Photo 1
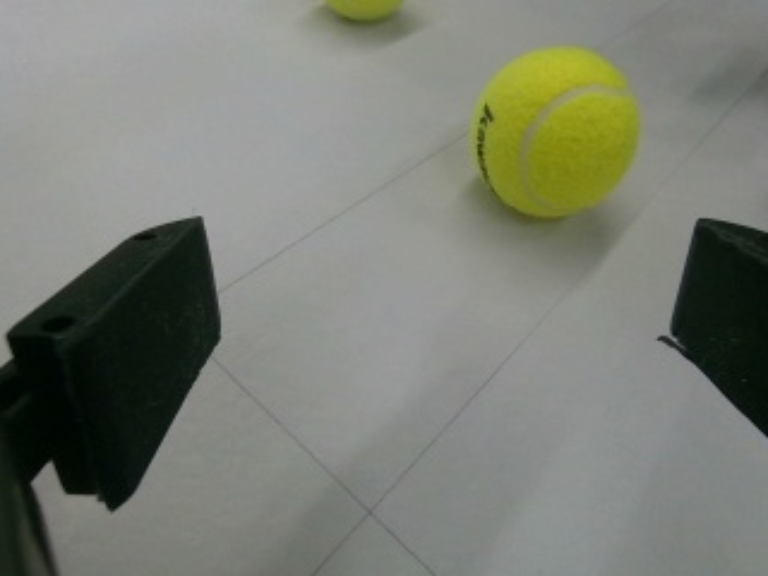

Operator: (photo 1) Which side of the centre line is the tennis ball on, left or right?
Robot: right
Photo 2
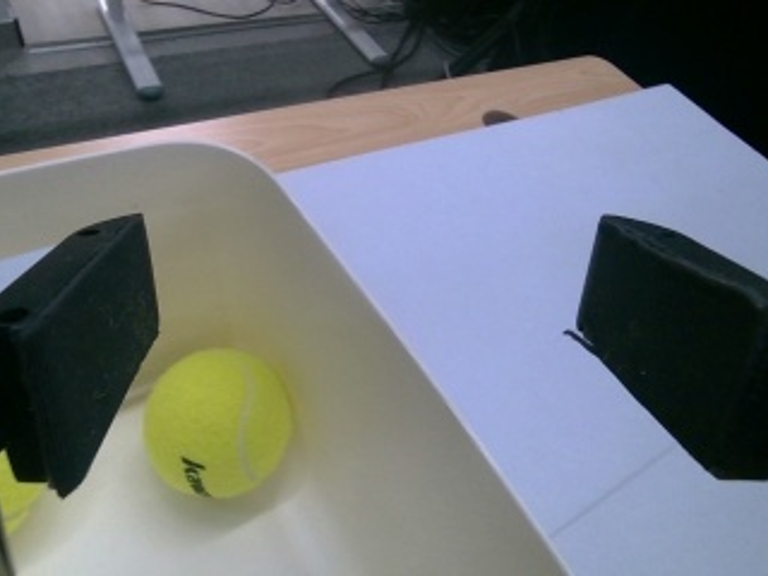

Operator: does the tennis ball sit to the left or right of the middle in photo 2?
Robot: left
